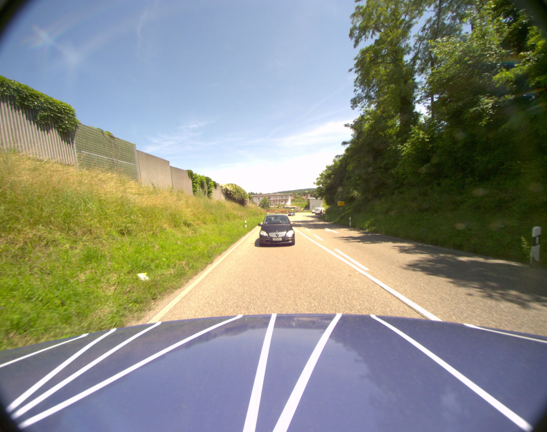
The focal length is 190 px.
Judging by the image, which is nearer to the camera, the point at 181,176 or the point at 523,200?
the point at 523,200

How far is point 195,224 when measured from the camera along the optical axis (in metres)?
12.1

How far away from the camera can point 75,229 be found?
4741 mm

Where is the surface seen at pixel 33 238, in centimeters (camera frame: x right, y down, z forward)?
(-477, 40, 379)

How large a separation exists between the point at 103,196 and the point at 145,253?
330 centimetres

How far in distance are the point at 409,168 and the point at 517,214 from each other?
7.15 metres

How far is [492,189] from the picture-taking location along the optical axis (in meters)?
8.19

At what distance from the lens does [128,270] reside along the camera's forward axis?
4.30m

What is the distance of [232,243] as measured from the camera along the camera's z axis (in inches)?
431

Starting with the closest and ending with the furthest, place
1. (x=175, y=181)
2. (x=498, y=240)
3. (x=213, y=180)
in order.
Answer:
(x=498, y=240) < (x=175, y=181) < (x=213, y=180)

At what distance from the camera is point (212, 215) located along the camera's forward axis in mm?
17559

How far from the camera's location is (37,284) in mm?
3199

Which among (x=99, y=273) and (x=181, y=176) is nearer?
(x=99, y=273)

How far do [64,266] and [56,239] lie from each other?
105cm

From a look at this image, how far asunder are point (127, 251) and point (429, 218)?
46.0 feet

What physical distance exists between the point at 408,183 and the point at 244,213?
2309 cm

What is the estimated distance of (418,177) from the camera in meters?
12.7

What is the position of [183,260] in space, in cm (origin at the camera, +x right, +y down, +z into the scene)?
(-302, 140, 633)

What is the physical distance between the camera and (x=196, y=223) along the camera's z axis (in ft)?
40.8

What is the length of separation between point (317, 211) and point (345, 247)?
60043 mm

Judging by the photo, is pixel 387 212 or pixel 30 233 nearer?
pixel 30 233

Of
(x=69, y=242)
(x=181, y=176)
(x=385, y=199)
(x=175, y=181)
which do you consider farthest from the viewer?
(x=181, y=176)

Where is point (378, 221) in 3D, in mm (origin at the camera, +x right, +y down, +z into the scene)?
(8773, 287, 16196)
